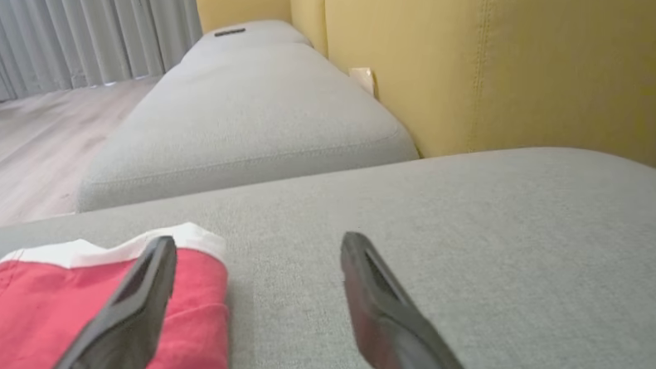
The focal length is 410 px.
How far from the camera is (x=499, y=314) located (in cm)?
24.4

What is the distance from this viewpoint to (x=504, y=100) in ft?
1.886

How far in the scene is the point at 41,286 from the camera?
0.211 meters

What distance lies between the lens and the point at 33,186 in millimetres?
1439

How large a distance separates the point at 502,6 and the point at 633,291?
0.380 m

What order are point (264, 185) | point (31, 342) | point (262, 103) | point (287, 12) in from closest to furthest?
point (31, 342)
point (264, 185)
point (262, 103)
point (287, 12)

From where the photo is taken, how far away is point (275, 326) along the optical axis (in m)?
0.233

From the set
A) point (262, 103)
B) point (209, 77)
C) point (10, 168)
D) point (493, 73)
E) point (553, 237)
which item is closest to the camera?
point (553, 237)

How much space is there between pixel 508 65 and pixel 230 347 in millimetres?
492

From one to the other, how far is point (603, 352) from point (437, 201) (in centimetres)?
16.9

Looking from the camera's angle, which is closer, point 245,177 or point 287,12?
point 245,177

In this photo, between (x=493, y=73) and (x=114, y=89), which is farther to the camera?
(x=114, y=89)

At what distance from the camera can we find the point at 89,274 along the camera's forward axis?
0.728ft

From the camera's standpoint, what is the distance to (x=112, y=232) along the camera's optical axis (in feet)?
1.139

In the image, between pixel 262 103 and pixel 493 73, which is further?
pixel 262 103

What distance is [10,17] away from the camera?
3.041 m

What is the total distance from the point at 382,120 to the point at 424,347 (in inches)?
25.24

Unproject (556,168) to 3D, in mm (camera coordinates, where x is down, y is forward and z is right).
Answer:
(-14, 430, 213)

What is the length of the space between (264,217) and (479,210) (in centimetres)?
17.4

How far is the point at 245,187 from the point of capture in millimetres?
445

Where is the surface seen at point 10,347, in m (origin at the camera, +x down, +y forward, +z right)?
(0.080, 0.173, -0.156)

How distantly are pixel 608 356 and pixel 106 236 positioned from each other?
361 millimetres

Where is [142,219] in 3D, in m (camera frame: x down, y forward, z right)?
(0.033, 0.372, -0.179)
